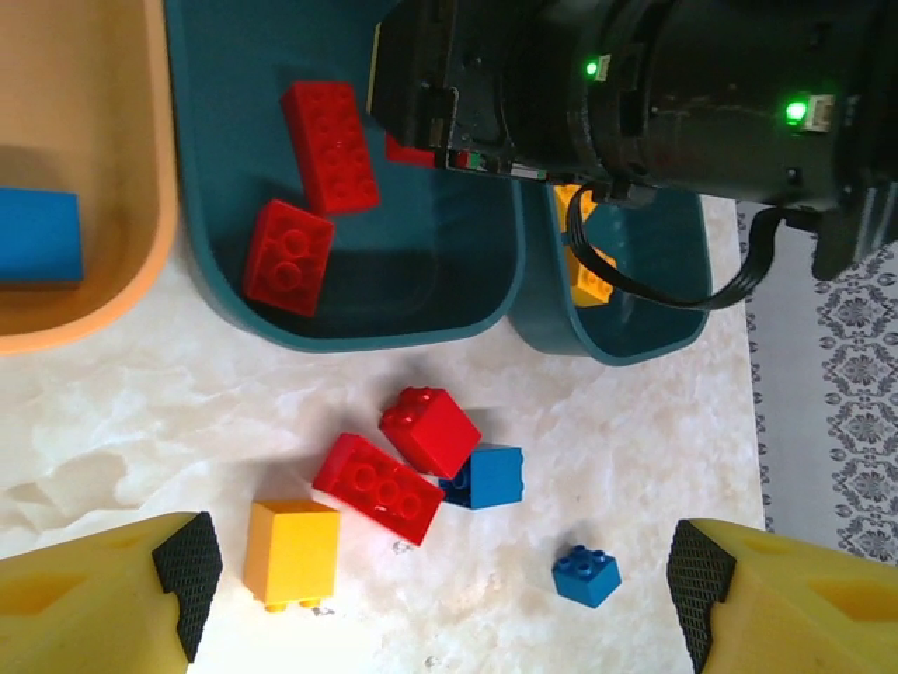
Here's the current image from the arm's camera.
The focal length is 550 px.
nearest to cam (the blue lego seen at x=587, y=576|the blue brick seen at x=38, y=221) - the blue brick
